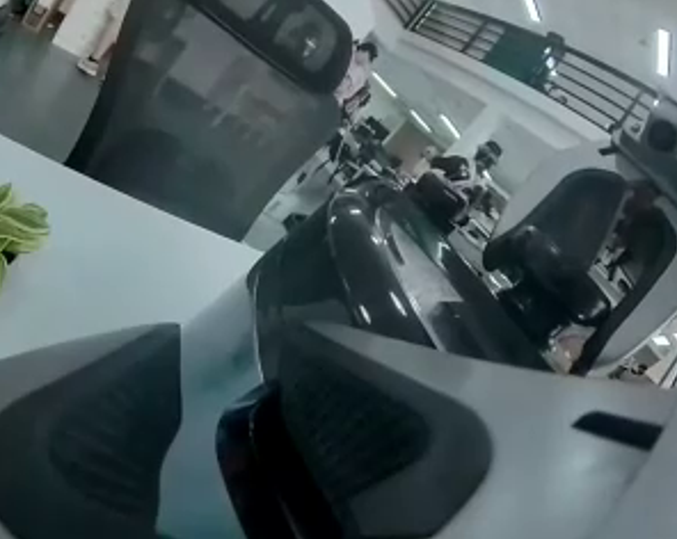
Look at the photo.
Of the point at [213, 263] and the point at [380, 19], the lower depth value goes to the point at [213, 263].
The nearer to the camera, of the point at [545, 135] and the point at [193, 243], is the point at [193, 243].
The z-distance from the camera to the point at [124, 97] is four hundred eighty-five millimetres.
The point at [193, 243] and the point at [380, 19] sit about six thousand two hundred twenty-three millimetres from each other.
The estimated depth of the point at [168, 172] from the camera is six hundred twenty-two millimetres.
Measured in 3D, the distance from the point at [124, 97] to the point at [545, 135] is four thousand seven hundred forty-nine millimetres.
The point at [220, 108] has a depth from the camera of six hundred millimetres.
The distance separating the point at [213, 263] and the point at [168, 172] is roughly three hundred fifteen millimetres.
